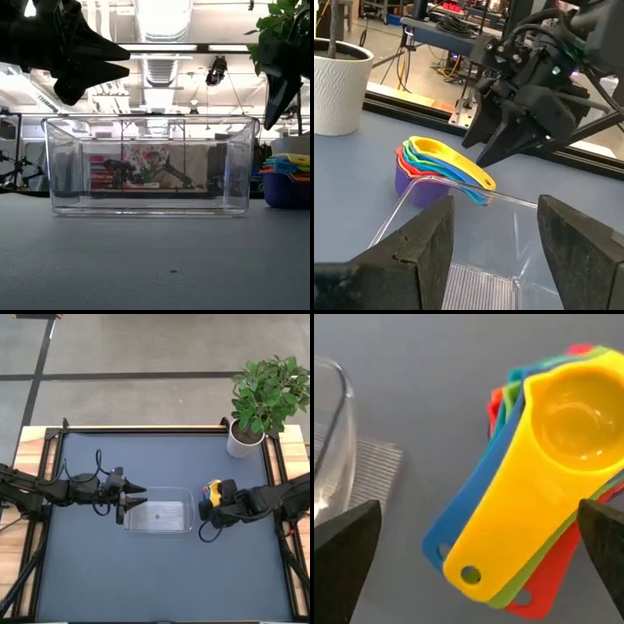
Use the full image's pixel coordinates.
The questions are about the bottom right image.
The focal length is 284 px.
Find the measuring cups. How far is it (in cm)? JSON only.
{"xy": [564, 461], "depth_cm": 13.4}
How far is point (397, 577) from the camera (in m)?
0.217
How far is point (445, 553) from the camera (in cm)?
14.9
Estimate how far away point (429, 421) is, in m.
0.237
